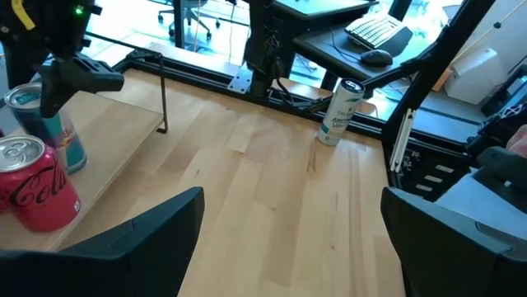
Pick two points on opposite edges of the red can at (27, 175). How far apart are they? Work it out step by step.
Real size ≈ 12.7 cm
Edges: (7, 137), (56, 229)
Apparent size = sqrt((56 - 7)^2 + (229 - 137)^2) = 104 px
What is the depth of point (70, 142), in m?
0.372
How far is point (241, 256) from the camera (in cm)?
41.8
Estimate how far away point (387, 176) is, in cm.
61.5
